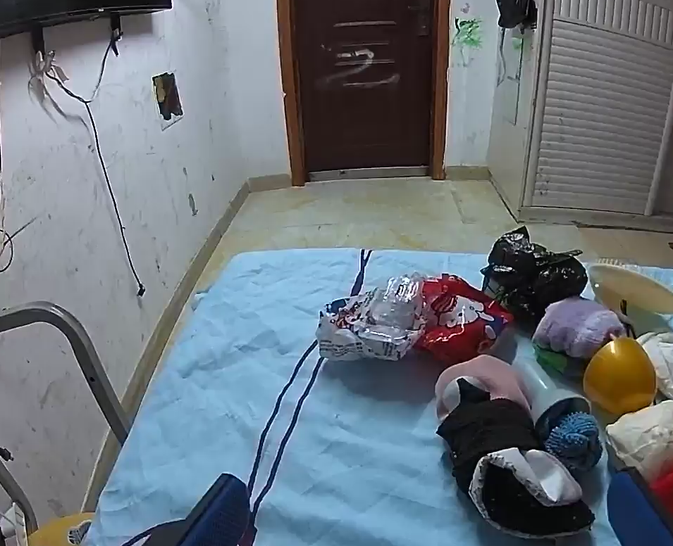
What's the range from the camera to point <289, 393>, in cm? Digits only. 23.8
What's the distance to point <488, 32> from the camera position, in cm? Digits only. 202.6
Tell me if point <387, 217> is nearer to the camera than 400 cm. Yes.
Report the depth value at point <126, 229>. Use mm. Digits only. 1291
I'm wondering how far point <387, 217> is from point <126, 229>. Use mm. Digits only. 1261
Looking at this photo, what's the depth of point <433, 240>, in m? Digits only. 1.894
